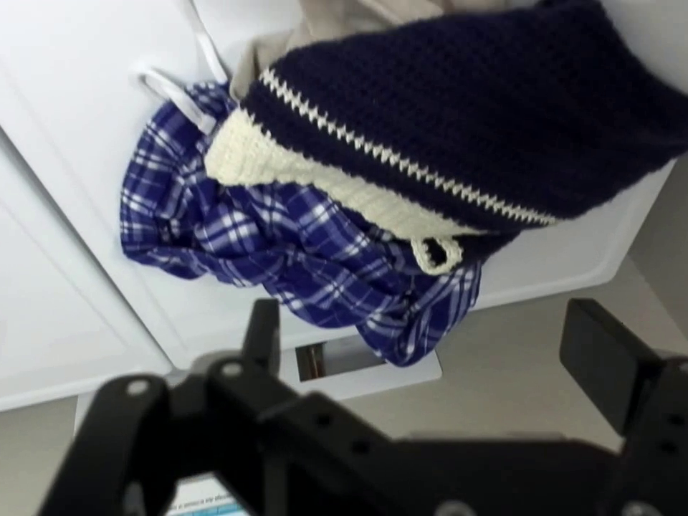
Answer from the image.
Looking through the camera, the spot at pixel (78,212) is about 19 inches away.
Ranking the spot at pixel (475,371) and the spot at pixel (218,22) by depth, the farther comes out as the spot at pixel (475,371).
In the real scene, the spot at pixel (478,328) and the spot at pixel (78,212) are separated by 23 inches, point to point.
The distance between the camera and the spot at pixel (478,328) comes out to 33 inches.
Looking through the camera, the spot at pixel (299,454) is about 3 inches away.
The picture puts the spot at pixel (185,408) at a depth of 4 inches.
